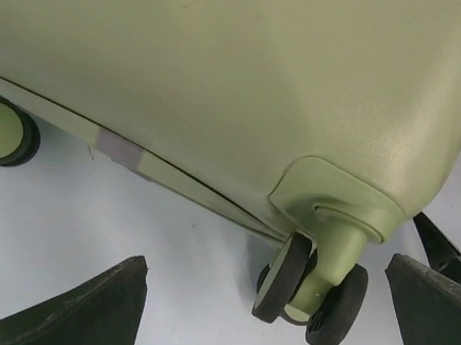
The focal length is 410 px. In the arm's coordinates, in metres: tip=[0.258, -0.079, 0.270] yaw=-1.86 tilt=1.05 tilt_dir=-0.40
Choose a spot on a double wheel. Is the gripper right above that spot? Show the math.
Double wheel: at (311, 288)
Where the gripper would land: (218, 271)
Error right in the picture ~ 0.041 m
Error up in the picture ~ -0.012 m
Picture right, in the arm's axes = (cos(yaw), sin(yaw)) = (cos(-1.86), sin(-1.86)) = (-0.285, -0.958)
Picture up, in the arm's axes = (-sin(yaw), cos(yaw)) = (0.958, -0.285)
Move = error right * picture right + error up * picture up = 0.041 * (-0.285, -0.958) + (-0.012) * (0.958, -0.285) = (-0.023, -0.036) m
Target = tip + move = (0.258, -0.079) + (-0.023, -0.036) = (0.235, -0.115) m
Length of the move = sqrt((-0.023)**2 + (-0.036)**2) = 0.043 m
Lined up (within 0.02 m)? 0.043 >= 0.02, so no
